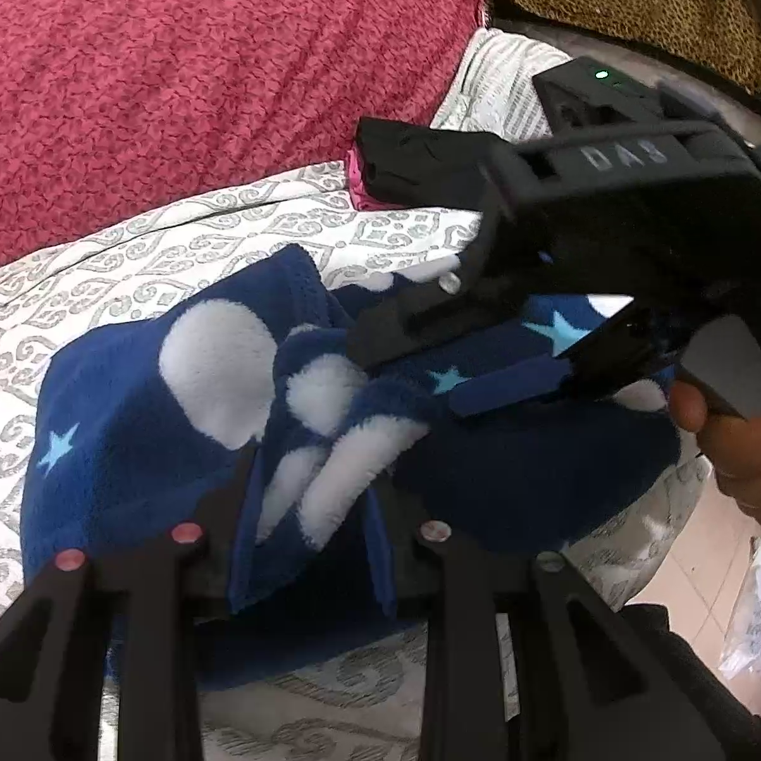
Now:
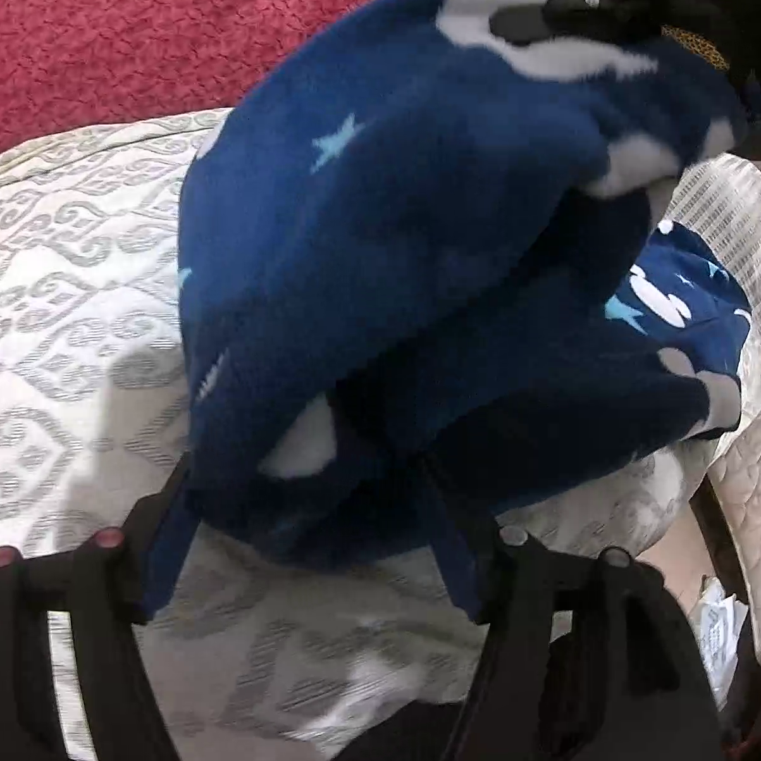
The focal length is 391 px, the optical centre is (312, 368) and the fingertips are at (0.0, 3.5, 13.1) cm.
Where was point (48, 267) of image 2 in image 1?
[12, 411]
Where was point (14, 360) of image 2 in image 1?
out of view
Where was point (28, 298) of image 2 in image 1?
out of view
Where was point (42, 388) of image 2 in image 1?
[18, 530]
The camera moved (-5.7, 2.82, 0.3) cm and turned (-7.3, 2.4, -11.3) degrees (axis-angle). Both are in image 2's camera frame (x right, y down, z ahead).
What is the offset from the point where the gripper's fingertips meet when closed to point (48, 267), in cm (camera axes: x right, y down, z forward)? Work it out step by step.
Same point in image 1: (12, 411)
Lens distortion: too large to triangulate
Estimated depth ≈ 22.7 cm
Right of the camera ≈ -19.0 cm
Down from the camera ≈ -7.2 cm
Offset = (right, down, depth) − fingertips = (-19.0, -7.2, 22.7) − (0.0, 3.5, 13.1) = (-19.0, -10.7, 9.6) cm
Is that point where the fingertips would close? no
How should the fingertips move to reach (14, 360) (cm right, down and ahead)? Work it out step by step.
Same point in image 1: out of view, so can't triangulate
Estimated depth ≈ 17.6 cm
Right of the camera ≈ -17.1 cm
Down from the camera ≈ -0.4 cm
Offset = (right, down, depth) − fingertips = (-17.1, -0.4, 17.6) − (0.0, 3.5, 13.1) = (-17.1, -3.9, 4.5) cm
Is that point where the fingertips would close? no
